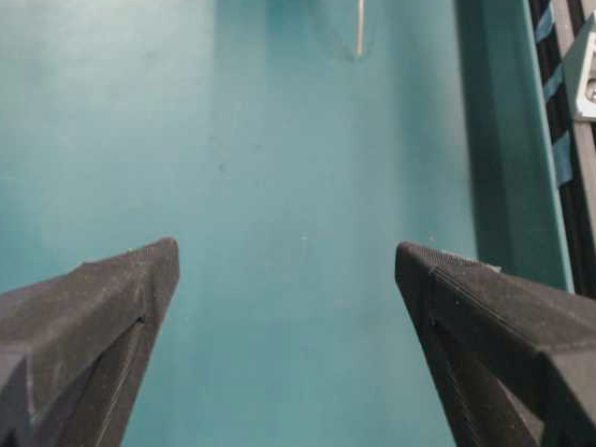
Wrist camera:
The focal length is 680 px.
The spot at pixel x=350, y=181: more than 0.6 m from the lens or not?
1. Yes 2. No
2
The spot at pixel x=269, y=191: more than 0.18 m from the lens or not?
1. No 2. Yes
2
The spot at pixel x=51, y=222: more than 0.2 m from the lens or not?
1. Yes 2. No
1
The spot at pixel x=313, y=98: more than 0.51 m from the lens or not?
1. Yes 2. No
2
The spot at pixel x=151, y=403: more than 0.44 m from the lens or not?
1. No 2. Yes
1
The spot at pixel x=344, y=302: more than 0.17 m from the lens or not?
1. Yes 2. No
1
